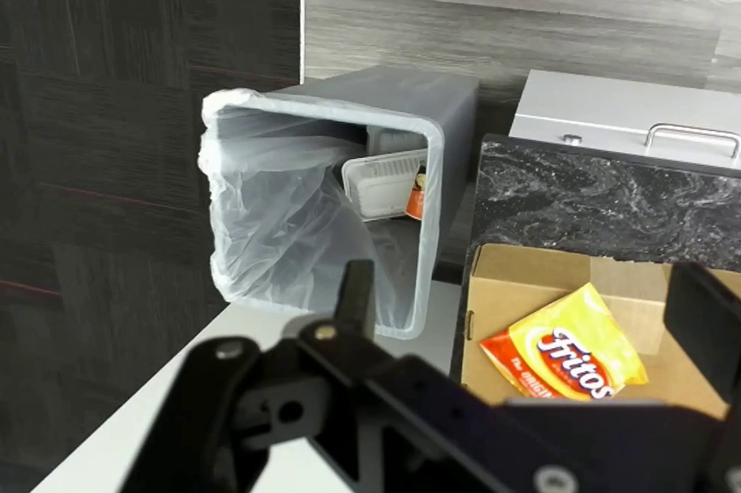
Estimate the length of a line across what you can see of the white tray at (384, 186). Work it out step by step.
True span ≈ 14.3 cm
Edges: (382, 155), (392, 217)
Span in the image = √((392 − 382)² + (217 − 155)²) = 63 px
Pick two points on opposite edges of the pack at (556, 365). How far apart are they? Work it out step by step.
True span ≈ 12.4 cm
Edges: (517, 387), (621, 330)
Span in the image = √((621 − 517)² + (387 − 330)²) = 119 px
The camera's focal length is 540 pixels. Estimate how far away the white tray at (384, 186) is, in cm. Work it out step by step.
Depth = focal length × true span ÷ span in the image = 540 × 14.3 ÷ 63 = 122.6 cm
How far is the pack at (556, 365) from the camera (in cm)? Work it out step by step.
Depth = focal length × true span ÷ span in the image = 540 × 12.4 ÷ 119 = 56.3 cm
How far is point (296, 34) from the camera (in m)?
1.525
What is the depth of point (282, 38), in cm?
153.9
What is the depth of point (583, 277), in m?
0.569
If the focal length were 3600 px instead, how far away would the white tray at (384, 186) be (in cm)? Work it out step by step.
Depth = focal length × true span ÷ span in the image = 3600 × 14.3 ÷ 63 = 817.1 cm
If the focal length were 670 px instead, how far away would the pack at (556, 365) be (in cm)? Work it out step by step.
Depth = focal length × true span ÷ span in the image = 670 × 12.4 ÷ 119 = 69.8 cm
